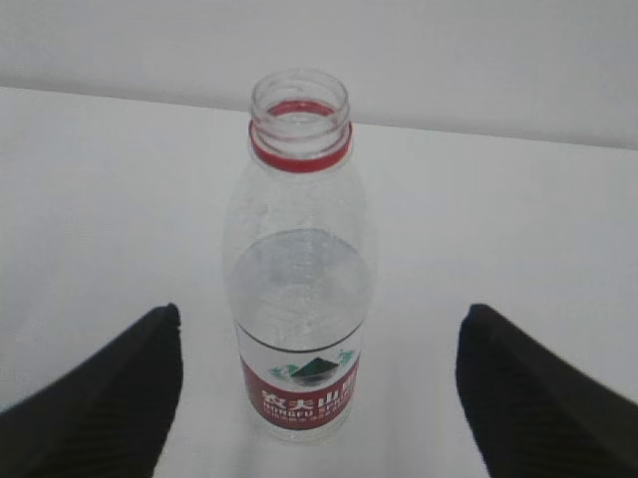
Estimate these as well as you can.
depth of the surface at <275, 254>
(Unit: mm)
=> 179 mm.
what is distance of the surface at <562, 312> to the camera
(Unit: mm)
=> 363 mm.
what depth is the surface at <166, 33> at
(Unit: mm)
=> 477 mm.
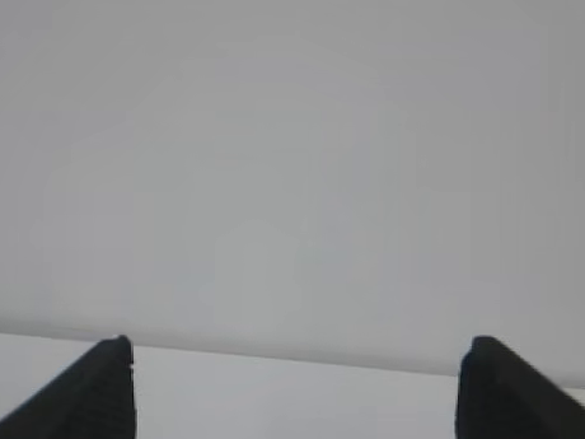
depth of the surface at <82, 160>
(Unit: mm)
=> 503 mm.
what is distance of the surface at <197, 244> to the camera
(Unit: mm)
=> 542 mm.
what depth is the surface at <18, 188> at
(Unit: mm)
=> 527 mm.
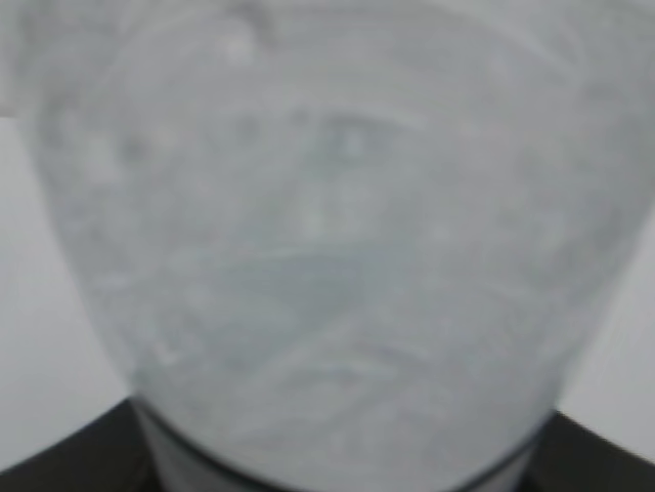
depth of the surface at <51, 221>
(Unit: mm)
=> 388 mm.
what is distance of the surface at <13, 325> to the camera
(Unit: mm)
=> 319 mm.
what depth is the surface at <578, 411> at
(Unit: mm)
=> 281 mm.
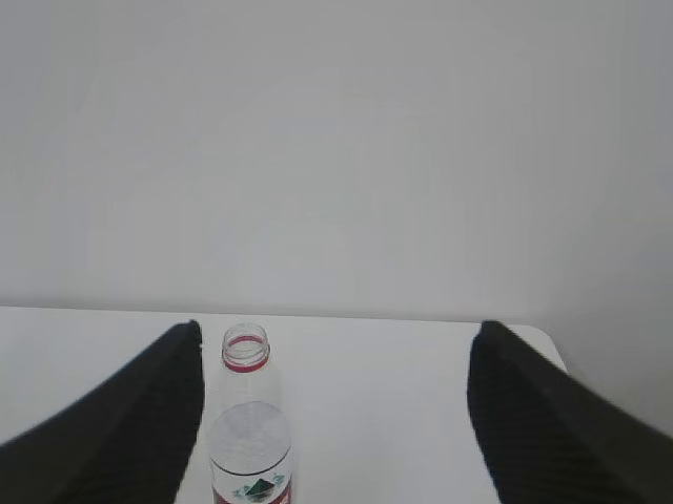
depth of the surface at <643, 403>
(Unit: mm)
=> 818 mm.
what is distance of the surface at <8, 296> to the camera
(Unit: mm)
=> 713 mm.
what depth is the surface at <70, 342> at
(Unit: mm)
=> 641 mm.
